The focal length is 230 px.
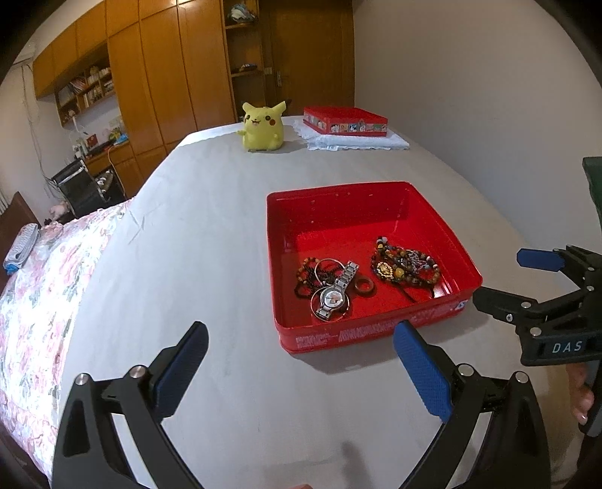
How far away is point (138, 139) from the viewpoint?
5.276ft

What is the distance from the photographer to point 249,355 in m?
0.24

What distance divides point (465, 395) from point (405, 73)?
6.458 feet

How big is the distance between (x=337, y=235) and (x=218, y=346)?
0.811 ft

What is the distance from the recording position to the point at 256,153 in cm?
64.9

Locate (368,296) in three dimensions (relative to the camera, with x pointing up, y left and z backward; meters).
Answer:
(-0.054, -0.087, -0.292)

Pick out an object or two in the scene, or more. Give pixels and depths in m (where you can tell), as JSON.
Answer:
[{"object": "brown ring", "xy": [364, 287]}, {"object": "yellow Pikachu plush", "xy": [262, 126], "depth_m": 0.574}, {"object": "silver watch", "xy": [333, 297], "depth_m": 0.280}, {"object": "gold pendant", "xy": [384, 271], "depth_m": 0.312}, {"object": "open red tin box", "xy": [339, 199], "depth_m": 0.374}, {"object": "red box lid", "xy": [344, 116], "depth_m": 0.676}]

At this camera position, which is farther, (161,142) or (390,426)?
(161,142)

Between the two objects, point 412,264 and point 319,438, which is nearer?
point 319,438

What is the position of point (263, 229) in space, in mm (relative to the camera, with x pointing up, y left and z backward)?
(45, 65, -393)

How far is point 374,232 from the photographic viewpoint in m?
0.38

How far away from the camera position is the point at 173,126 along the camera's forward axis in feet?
5.40

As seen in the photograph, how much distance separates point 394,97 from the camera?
4.876 feet

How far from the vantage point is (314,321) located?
0.892 ft

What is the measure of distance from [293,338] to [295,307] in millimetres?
75

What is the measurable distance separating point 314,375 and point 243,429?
9.9 cm

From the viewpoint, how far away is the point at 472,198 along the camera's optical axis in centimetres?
46.2

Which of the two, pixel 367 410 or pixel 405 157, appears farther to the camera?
pixel 405 157
